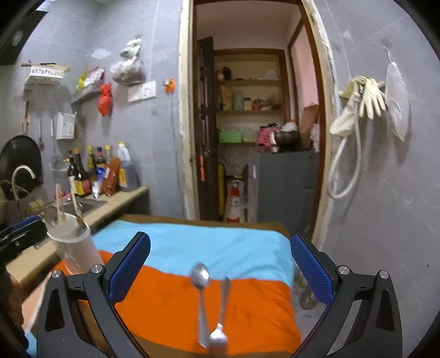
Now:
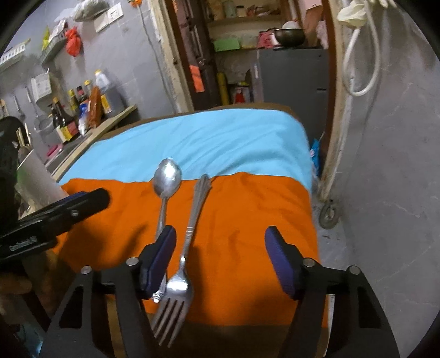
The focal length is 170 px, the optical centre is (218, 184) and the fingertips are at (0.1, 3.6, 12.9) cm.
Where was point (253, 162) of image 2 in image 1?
[258, 271]
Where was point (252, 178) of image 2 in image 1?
[257, 281]
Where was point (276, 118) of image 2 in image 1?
[272, 239]
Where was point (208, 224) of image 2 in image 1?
[232, 306]
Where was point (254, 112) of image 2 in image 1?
[258, 232]
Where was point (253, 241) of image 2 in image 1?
[259, 315]
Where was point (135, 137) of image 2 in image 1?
[166, 235]
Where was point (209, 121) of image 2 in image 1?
[227, 236]
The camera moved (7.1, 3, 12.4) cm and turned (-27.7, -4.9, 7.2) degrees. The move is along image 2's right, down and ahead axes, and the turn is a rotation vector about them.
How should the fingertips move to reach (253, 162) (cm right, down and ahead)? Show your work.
In image 1: (258, 271)
Lens distortion: too large to triangulate
Depth by eye ~ 20.0 cm
Right of the camera ~ 4.3 cm
Down from the camera ~ -2.6 cm
From the fingertips = (right, down, depth) - fingertips = (4.3, -2.6, 20.0) - (0.1, 3.6, 12.9) = (4.2, -6.2, 7.1) cm
If I closed now, would that point be between the fingertips? no
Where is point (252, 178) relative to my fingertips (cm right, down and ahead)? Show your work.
In image 1: (257, 281)
Lens distortion: too large to triangulate
Depth by eye ~ 18.8 cm
Right of the camera = (x - centre x) * depth / focal length = (252 - 218) * 18.8 / 170 = 3.8 cm
Down from the camera = (y - centre y) * depth / focal length = (178 - 184) * 18.8 / 170 = -0.7 cm
From the fingertips = (right, down, depth) - fingertips = (3.8, -0.7, 18.8) - (0.1, 3.6, 12.9) = (3.7, -4.3, 5.9) cm
If I closed now, would that point be between the fingertips? no
